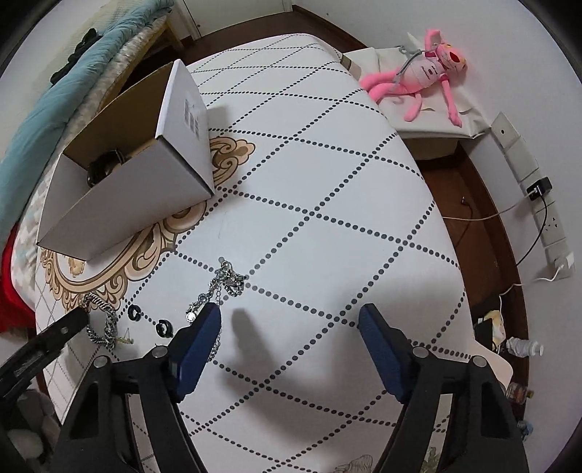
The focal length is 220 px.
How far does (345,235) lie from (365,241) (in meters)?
0.013

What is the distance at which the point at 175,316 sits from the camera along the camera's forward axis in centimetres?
13.8

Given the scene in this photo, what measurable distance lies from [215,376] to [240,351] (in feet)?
0.088

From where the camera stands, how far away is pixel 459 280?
11.5 cm

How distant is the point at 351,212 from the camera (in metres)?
0.138

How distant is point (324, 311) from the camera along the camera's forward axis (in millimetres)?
126

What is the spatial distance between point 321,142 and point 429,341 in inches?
6.19

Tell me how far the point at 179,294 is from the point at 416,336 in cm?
15.8

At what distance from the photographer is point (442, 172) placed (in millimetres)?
574

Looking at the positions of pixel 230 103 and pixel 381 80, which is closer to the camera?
pixel 230 103

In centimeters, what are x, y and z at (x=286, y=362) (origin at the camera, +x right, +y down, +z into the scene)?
(-0.2, 6.8, 12.1)

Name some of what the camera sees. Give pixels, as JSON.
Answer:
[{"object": "fine silver charm chain", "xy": [221, 284]}]

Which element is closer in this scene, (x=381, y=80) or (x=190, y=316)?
(x=190, y=316)

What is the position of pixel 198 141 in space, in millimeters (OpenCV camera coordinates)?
(-67, -78, 143)

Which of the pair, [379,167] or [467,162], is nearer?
[379,167]

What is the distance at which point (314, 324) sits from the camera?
125mm

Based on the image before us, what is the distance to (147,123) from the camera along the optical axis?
0.563ft

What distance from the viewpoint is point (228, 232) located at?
14.8 centimetres
